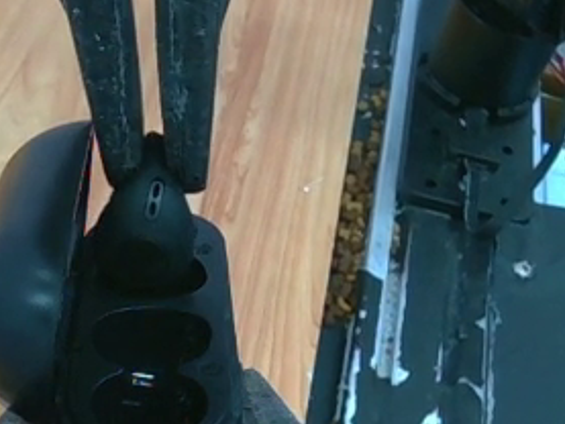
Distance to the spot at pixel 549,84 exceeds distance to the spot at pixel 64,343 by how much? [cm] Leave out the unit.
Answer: 46.4
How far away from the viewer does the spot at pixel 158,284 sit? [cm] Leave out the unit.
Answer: 12.9
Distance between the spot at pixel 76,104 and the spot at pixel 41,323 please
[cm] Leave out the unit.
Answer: 39.4
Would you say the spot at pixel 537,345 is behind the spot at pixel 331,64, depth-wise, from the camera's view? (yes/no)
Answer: No.
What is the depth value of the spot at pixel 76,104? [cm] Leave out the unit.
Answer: 47.8
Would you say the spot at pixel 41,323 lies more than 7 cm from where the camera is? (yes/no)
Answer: Yes.
